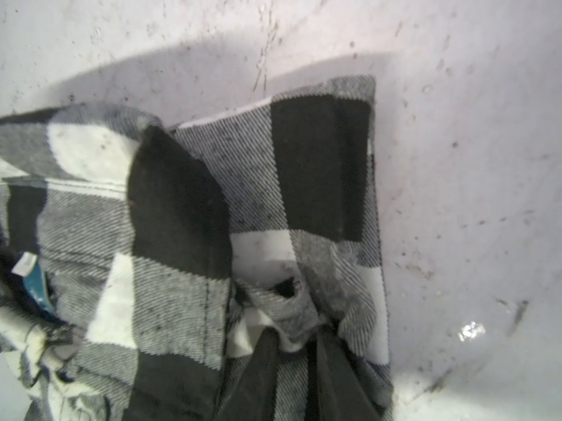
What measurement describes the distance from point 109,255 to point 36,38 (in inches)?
6.27

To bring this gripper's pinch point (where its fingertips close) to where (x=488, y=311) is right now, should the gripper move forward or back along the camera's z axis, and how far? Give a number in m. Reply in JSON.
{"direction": "back", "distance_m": 0.019}

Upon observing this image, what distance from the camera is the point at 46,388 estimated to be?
0.411 ft

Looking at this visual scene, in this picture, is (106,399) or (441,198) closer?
(441,198)

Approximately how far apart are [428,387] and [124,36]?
204 mm

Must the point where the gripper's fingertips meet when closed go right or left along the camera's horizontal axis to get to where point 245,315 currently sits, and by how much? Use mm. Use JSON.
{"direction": "left", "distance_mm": 19}

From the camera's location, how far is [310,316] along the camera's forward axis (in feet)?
0.294

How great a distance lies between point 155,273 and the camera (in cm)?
8.3

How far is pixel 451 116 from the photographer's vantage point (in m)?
0.072

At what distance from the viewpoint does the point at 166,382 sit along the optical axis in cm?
9.6

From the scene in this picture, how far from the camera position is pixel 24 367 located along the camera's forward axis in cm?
13.0

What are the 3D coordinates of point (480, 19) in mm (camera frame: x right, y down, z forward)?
(60, -54, 66)

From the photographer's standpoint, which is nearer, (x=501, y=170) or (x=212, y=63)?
(x=501, y=170)

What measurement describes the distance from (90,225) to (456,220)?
13.1 cm

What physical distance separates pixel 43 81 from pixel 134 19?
88 mm

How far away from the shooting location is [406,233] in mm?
84

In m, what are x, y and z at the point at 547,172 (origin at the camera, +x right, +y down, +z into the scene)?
(0.079, -0.011, 0.065)

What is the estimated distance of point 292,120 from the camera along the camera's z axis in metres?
0.074

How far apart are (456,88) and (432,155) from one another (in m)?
0.020

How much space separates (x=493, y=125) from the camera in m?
0.068

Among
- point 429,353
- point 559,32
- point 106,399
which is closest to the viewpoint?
point 559,32

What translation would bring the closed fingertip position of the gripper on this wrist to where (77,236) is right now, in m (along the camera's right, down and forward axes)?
(-0.083, -0.039, 0.001)

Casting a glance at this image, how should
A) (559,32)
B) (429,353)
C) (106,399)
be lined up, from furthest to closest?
(106,399), (429,353), (559,32)

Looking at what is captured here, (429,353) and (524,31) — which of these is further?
(429,353)

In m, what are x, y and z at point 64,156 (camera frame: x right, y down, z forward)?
(-0.070, -0.017, 0.081)

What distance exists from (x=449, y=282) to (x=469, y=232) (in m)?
0.018

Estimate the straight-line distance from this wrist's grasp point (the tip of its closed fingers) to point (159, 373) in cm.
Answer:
5.3
